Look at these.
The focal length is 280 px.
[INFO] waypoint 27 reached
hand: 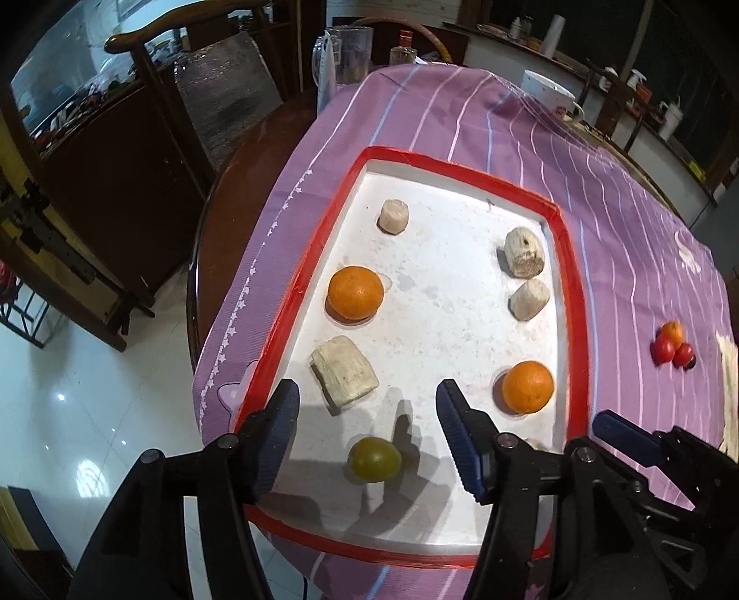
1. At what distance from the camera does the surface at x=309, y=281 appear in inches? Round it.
7 inches
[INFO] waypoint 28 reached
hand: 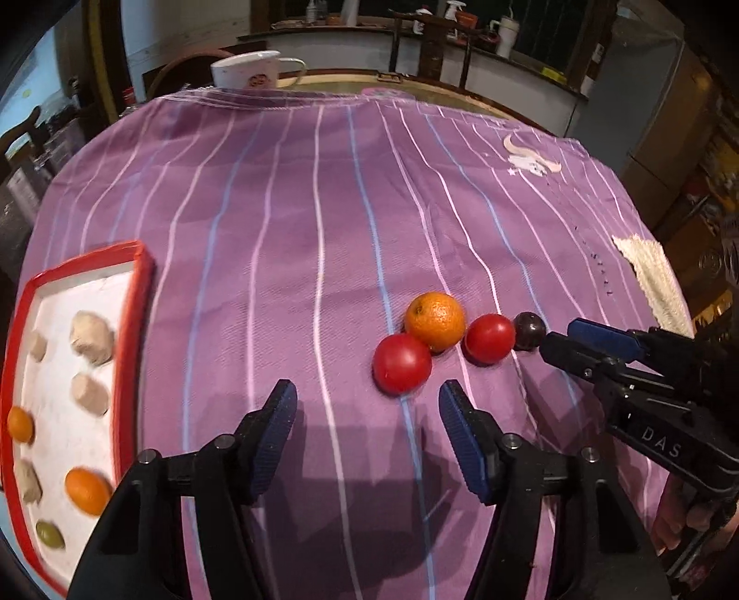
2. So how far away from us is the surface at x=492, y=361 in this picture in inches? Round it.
6 inches
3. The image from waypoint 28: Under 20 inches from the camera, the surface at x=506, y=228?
yes
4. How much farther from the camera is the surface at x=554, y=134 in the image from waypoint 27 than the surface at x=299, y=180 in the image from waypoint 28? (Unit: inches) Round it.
4 inches
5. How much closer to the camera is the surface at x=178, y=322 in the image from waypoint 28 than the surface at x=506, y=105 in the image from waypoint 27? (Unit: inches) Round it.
6 inches
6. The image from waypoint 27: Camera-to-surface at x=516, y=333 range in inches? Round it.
7 inches
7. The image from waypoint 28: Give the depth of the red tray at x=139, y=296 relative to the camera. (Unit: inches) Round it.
6 inches
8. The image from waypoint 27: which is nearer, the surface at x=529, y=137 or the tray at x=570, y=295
the tray at x=570, y=295
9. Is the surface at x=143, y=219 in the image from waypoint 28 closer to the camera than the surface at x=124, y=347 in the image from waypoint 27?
yes
